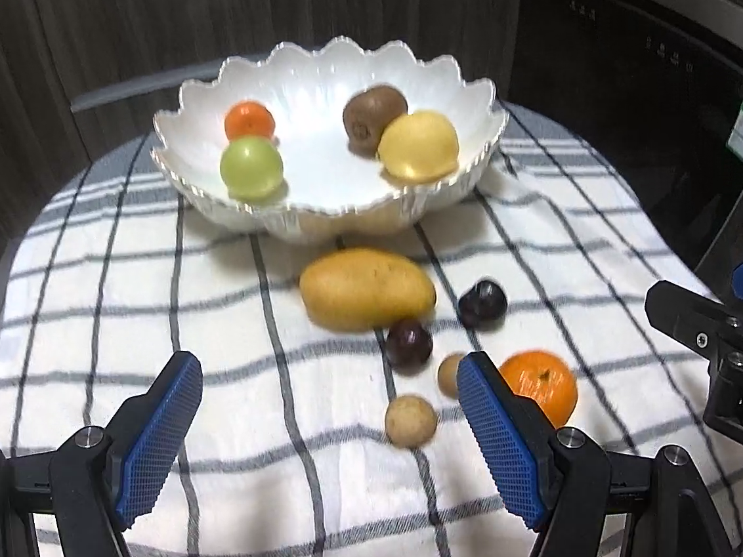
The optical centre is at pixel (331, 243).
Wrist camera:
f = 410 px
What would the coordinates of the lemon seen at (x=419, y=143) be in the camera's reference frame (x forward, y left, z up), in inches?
(11.2, -2.6, 3.1)
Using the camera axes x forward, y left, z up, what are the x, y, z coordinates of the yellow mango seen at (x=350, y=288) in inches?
(8.5, -0.4, -0.8)
